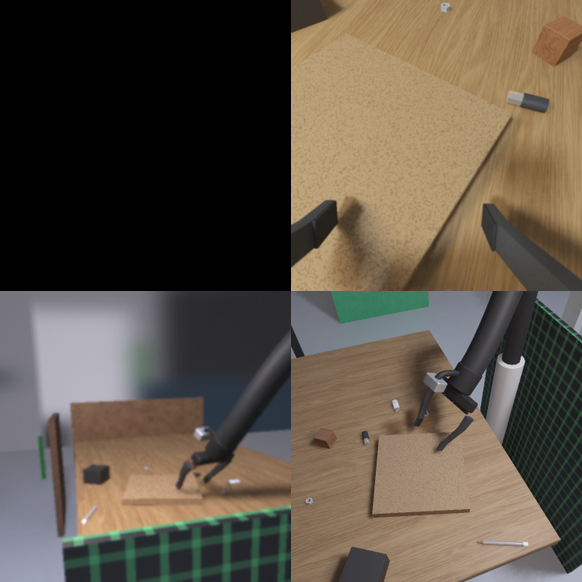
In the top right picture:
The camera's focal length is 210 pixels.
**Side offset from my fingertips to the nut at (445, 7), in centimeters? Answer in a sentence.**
The side-to-side move that centers the gripper on the nut at (445, 7) is 3.7 cm right.

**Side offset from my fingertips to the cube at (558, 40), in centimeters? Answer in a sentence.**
The side-to-side move that centers the gripper on the cube at (558, 40) is 16.0 cm right.

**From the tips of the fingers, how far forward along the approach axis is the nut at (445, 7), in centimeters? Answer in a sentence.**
The axial distance from the jaws to the nut at (445, 7) is 22.0 cm.

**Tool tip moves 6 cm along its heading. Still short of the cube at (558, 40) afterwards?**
Yes

